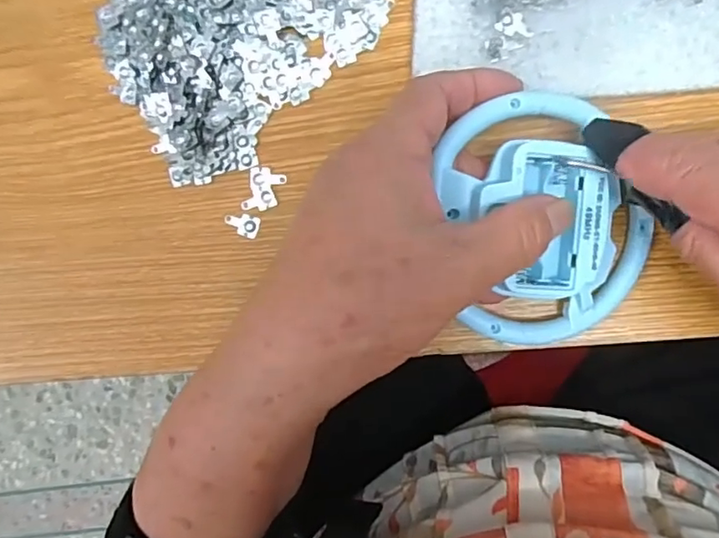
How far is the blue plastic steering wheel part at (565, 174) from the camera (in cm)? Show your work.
Edges: (536, 90), (536, 346)
Actual span ≈ 10.5 cm
Span in the image = 346 - 90 = 256 px
Focal length ≈ 570 px
Depth = focal length × actual span / span in the image = 570 × 10.5 / 256 = 23.4 cm
